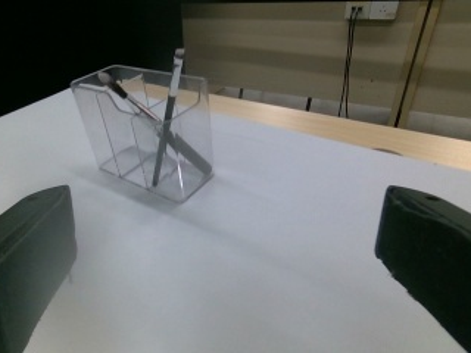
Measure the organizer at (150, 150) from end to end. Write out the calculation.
Real size ≈ 12.3 cm
Endpoints: (137, 67), (148, 189)
Size in the image = √((148 - 137)² + (189 - 67)²) = 122 px
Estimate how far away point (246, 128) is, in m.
0.40
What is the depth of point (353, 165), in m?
0.32
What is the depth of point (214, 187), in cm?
31.4
